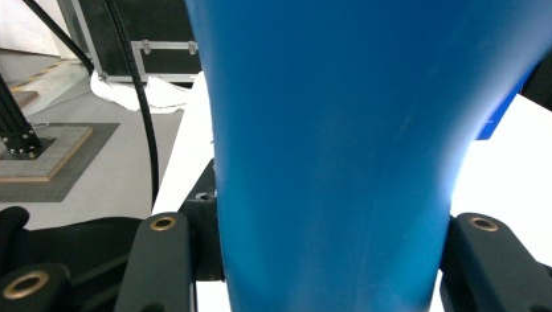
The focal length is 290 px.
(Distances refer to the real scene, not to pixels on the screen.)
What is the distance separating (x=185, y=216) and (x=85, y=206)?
1.362 metres

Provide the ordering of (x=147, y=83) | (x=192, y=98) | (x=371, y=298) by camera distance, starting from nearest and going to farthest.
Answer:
(x=371, y=298) → (x=192, y=98) → (x=147, y=83)

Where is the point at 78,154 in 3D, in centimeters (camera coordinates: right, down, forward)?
(-100.8, -1.0, 146.6)

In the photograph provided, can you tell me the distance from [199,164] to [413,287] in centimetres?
26.1

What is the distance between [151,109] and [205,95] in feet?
4.811

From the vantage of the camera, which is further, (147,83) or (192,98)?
(147,83)

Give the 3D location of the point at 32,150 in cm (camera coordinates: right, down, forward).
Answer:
(-117.9, -2.9, 138.9)

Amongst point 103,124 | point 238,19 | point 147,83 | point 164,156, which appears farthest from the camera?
point 147,83

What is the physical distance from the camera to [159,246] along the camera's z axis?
6.6cm

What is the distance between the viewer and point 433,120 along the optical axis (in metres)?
0.047

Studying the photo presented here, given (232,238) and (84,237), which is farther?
(84,237)

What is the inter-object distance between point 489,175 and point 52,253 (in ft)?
1.619

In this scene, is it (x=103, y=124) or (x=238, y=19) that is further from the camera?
(x=103, y=124)

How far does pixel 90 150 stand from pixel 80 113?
466 millimetres

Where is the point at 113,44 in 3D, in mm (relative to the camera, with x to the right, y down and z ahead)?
(-1060, -729, 1870)

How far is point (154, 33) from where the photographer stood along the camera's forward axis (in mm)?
1813

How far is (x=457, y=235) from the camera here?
71 mm

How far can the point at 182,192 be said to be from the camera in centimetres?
26.7

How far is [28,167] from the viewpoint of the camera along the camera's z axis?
1.317 m

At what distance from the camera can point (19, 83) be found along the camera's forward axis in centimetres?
210.7

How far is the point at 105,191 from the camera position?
4.161 feet

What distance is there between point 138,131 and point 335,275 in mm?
1801

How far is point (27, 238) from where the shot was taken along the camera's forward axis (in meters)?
0.348
